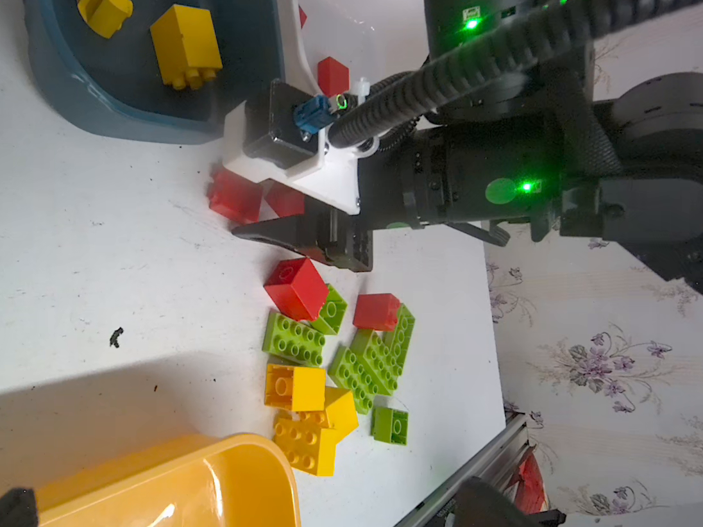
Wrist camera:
Which is the closer of the two, pixel (263, 526) or pixel (89, 254)? Answer in a sentence.

Pixel (89, 254) is closest.

Would you say pixel (474, 510) or pixel (219, 337) is farther from the camera? Answer in a sentence.

My answer is pixel (219, 337).

Give me the depth of pixel (197, 398). Give it in centimeters. Tell me briefly.

Around 29.1 cm.

How much distance separates the camera from pixel (597, 313), in centimeters? Tell me briefly.

Roughly 76.7 cm.

Depth estimate for pixel (686, 221), please. Give it in centimeters. Tell me briefly.

Estimated at 22.3 cm.

